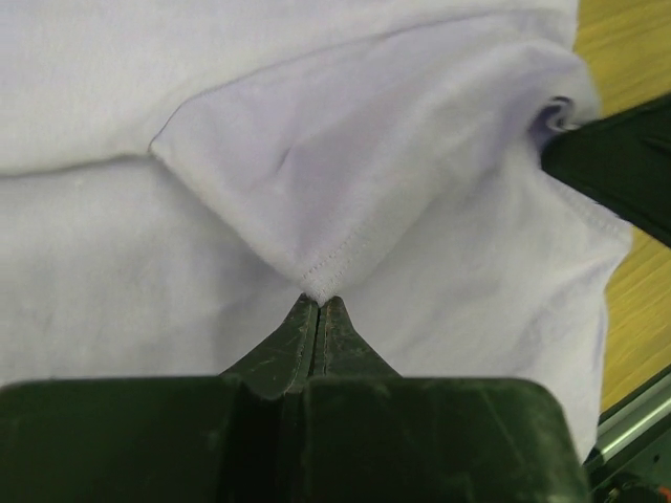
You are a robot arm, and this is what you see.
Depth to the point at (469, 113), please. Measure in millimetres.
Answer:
170 mm, roughly.
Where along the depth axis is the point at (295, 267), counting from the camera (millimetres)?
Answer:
About 162 mm.
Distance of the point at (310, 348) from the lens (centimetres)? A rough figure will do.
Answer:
I'd estimate 9 cm.
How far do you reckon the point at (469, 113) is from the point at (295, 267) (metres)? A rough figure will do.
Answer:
Just about 0.10 m.
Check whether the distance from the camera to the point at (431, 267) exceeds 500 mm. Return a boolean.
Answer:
false
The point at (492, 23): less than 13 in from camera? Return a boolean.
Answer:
true
